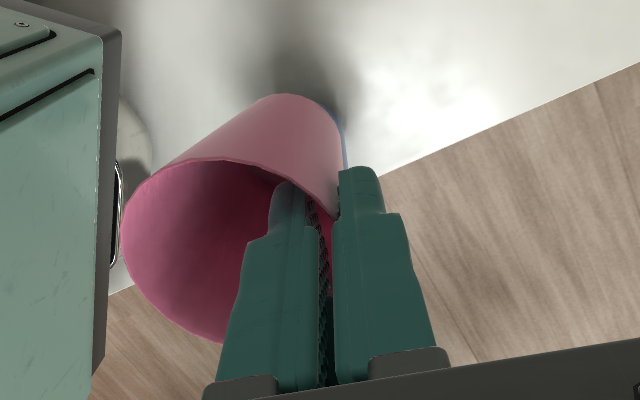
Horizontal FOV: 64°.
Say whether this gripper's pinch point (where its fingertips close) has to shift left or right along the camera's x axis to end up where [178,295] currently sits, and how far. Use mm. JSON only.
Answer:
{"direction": "left", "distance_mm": 49}

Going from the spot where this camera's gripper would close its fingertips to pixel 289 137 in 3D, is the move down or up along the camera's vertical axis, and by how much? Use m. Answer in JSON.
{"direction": "up", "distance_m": 0.023}

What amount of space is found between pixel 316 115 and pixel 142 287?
8.4 centimetres

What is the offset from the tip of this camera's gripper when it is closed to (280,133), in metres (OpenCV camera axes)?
(-0.015, -0.024, -0.003)

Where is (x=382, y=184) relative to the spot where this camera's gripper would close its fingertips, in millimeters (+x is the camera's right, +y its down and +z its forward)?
(155, -44, 1148)

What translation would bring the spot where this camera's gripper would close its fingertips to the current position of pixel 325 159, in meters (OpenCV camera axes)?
(-0.002, -0.017, 0.002)

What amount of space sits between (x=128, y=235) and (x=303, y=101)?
8.2 cm

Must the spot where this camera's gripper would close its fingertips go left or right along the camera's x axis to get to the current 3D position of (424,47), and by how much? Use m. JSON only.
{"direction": "right", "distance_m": 0.055}

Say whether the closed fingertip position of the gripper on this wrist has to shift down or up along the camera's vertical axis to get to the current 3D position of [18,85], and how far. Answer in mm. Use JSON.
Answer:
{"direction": "up", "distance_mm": 44}

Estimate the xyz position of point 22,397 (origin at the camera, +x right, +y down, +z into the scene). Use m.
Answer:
(-0.140, 0.093, 0.241)

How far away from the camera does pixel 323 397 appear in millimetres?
65

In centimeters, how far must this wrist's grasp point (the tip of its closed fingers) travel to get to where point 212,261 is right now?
5.1

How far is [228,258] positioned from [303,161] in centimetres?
6.1

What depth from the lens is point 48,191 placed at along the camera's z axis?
0.21 m

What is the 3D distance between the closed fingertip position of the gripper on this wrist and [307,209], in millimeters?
20

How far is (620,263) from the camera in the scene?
1.33m

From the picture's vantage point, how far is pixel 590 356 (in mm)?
61

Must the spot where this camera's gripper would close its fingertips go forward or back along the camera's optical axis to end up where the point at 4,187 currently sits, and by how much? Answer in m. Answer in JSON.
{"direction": "forward", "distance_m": 0.025}

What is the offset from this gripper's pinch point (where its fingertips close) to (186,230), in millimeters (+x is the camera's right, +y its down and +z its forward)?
(-49, 6, 21)

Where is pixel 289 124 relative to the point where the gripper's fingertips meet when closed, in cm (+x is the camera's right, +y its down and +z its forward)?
(-1.3, -2.8, 0.8)
